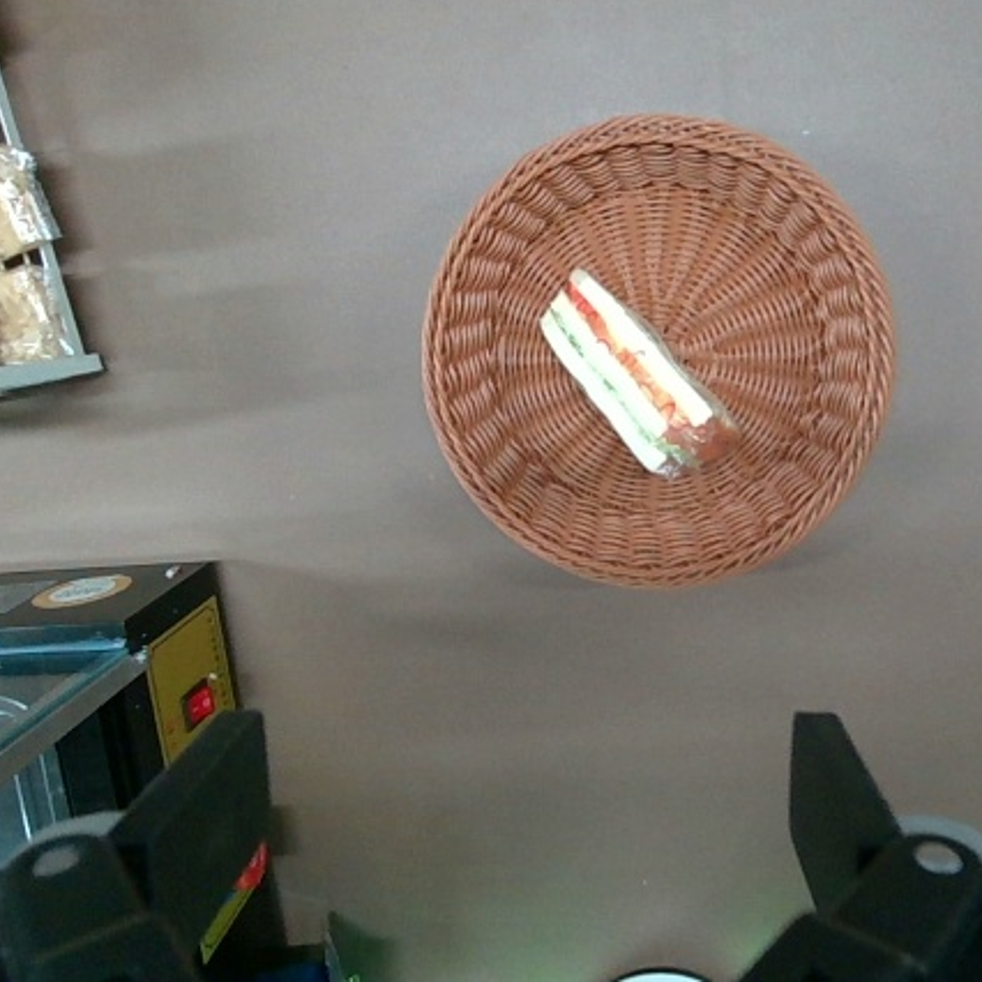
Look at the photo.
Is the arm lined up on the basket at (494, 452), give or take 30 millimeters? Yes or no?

No.

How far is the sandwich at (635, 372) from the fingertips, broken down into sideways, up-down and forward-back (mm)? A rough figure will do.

32 millimeters right, 33 millimeters up, 359 millimeters forward.

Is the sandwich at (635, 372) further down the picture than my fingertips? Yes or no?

No.

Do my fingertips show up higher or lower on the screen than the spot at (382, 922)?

Higher.

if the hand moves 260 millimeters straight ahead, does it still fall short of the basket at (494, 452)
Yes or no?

Yes.

